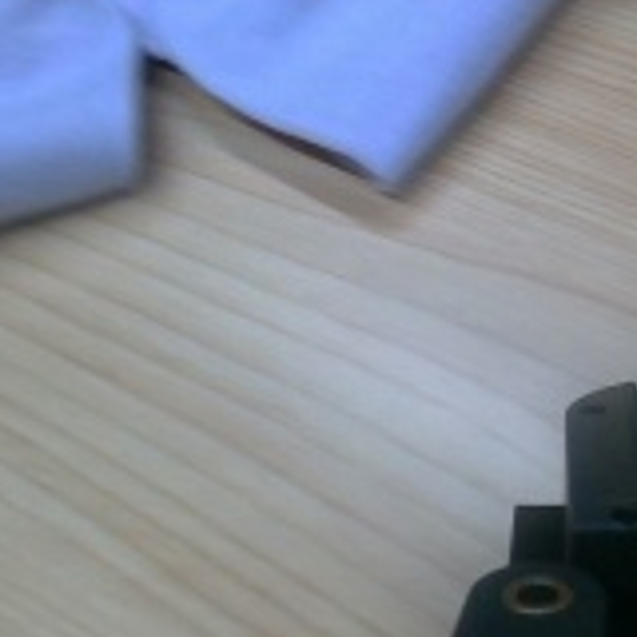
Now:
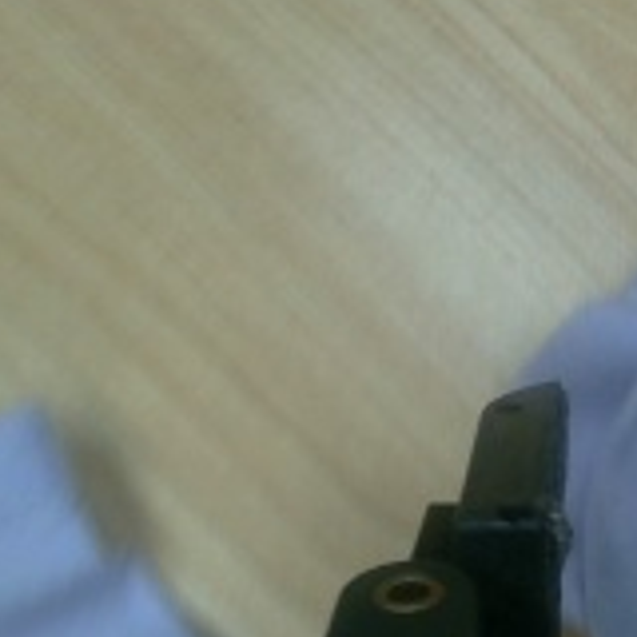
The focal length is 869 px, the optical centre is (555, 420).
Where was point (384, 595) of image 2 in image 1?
on the gripper
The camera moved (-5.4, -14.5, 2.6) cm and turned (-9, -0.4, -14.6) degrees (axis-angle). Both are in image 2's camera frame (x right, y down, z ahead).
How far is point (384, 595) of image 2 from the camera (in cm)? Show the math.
Same point in image 1: it moves with the camera, so can't triangulate
Depth by eye ~ 7.1 cm
